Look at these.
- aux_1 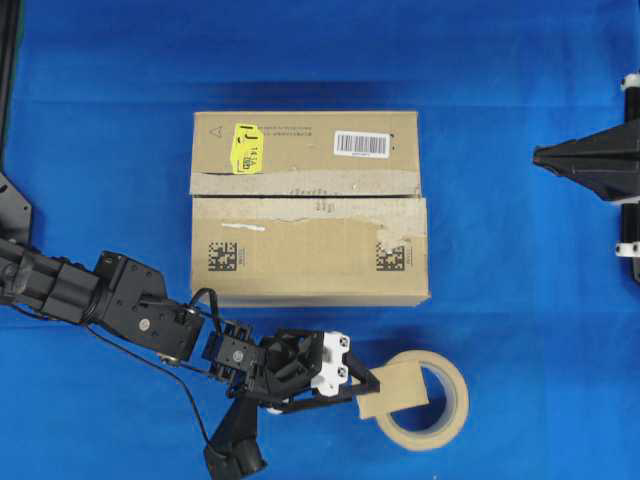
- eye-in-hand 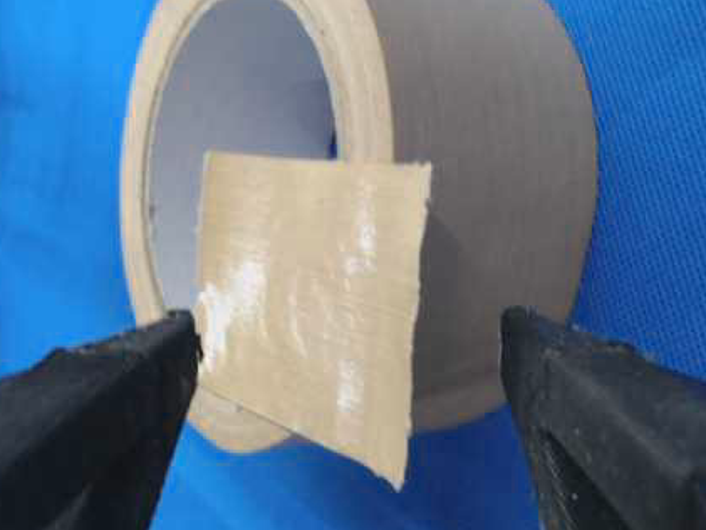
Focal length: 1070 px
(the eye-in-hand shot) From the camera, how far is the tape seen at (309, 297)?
About 6.8 in
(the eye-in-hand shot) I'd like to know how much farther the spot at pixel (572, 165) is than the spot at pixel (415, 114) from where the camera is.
About 1.2 in
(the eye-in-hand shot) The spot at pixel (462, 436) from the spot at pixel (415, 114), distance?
About 3.3 in
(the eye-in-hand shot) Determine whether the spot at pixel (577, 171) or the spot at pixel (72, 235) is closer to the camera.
The spot at pixel (577, 171)
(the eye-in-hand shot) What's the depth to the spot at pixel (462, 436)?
About 8.5 in
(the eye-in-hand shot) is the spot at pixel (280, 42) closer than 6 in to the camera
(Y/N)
N
